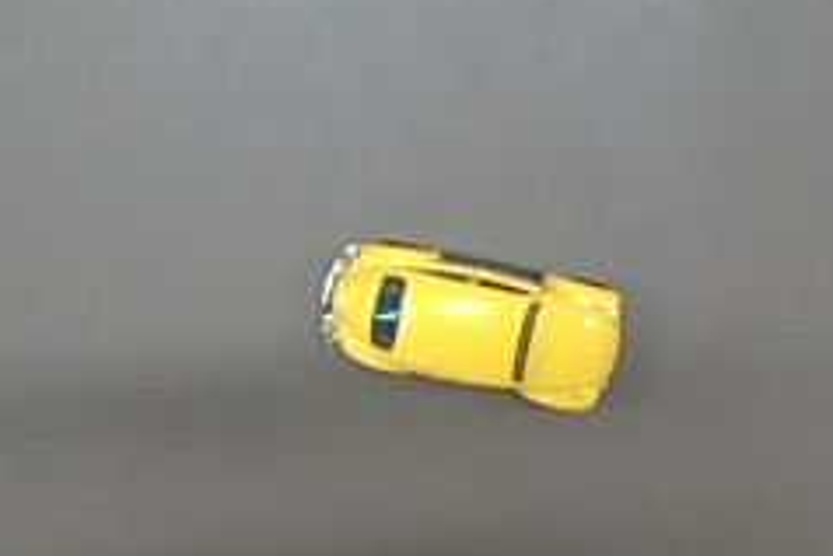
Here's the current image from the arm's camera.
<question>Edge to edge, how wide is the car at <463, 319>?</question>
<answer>4.3 cm</answer>
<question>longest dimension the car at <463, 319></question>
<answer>10.8 cm</answer>
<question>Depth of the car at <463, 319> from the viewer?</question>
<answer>47.2 cm</answer>
